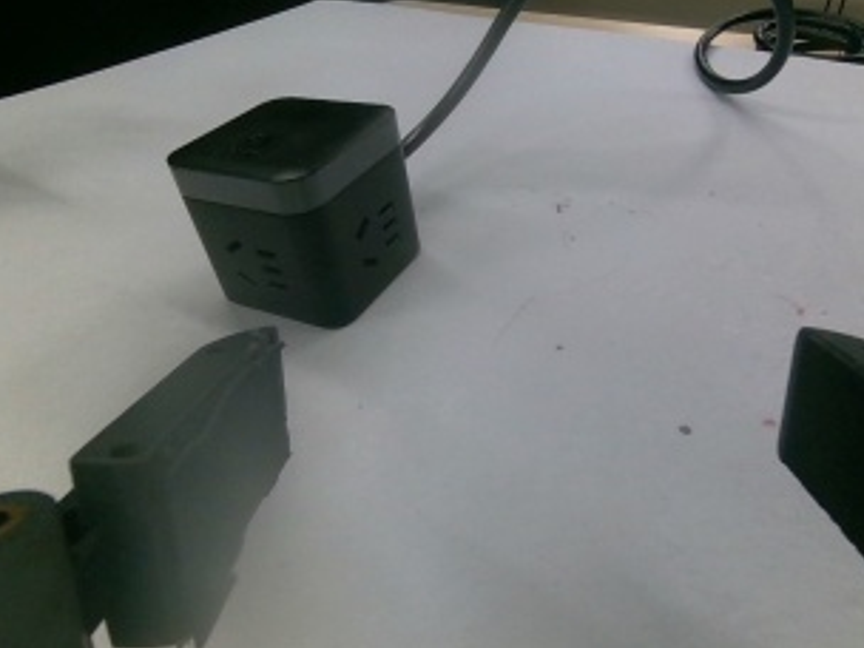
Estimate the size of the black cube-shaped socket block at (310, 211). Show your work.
Physical size ≈ 7.2 cm
Edges: (211, 254), (404, 171)
Apparent size = √((404 - 211)² + (254 - 171)²) = 210 px
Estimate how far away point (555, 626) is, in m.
0.126
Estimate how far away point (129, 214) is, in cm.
29.5
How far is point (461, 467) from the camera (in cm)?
16.0
